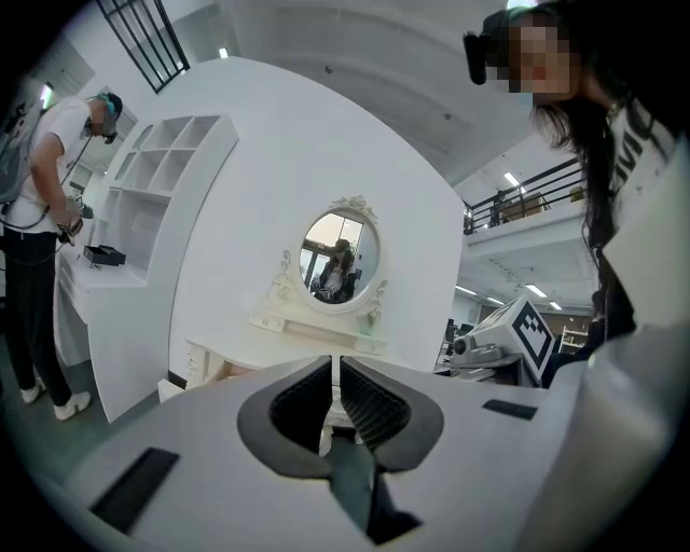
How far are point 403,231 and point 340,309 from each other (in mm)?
625

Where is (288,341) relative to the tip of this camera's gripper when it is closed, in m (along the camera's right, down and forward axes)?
(-0.254, 0.239, 0.574)

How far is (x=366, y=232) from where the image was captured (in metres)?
0.95

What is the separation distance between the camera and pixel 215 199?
833 millimetres

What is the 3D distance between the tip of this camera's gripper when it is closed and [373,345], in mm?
764

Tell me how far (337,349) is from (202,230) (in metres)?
1.09

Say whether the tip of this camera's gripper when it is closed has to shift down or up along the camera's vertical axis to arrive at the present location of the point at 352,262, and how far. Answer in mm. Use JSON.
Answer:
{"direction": "up", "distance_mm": 133}

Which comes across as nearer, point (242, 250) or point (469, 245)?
point (242, 250)

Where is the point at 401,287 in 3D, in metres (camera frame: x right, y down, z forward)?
(0.355, 0.067, 0.953)

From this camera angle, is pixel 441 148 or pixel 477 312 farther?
pixel 477 312

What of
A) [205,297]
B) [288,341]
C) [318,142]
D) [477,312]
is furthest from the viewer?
[477,312]

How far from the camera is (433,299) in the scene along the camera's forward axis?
3.255 feet

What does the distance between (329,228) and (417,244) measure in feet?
1.87

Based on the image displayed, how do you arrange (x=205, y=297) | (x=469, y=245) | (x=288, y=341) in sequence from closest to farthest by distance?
(x=288, y=341) < (x=205, y=297) < (x=469, y=245)

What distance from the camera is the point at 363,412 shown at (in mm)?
71

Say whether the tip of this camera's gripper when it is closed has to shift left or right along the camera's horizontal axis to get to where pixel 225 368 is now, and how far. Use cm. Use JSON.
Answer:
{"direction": "left", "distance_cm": 39.3}

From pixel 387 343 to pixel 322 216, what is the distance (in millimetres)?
786

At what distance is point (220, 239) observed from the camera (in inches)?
32.84

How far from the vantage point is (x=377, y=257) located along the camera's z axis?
0.95m

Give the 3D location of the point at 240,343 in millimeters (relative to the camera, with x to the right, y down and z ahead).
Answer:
(-366, 242, 505)

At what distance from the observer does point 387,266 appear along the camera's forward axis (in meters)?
0.94

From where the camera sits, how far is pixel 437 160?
3.45m

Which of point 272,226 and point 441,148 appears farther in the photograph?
point 441,148

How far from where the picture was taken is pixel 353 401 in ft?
0.27

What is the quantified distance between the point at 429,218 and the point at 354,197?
0.55m

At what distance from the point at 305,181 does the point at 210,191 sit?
2.134 feet

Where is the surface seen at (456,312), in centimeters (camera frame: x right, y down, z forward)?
(396.2, 125.4, 495.2)
